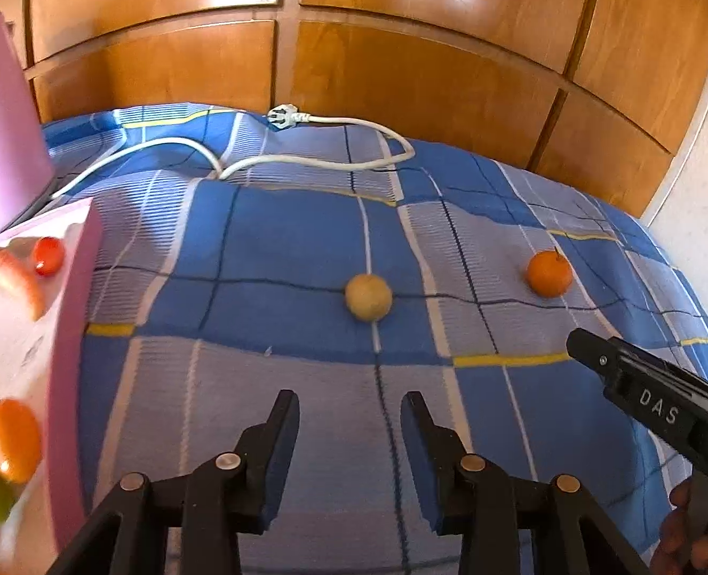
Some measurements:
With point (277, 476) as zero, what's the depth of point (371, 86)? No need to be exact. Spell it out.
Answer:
twenty-eight centimetres
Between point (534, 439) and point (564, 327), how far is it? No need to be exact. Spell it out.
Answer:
eleven centimetres
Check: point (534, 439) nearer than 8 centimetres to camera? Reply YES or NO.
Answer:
NO
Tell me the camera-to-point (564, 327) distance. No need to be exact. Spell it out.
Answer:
twenty-two centimetres
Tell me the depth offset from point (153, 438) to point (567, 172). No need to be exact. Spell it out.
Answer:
thirty-three centimetres
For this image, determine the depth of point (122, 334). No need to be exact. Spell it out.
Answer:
fifteen centimetres
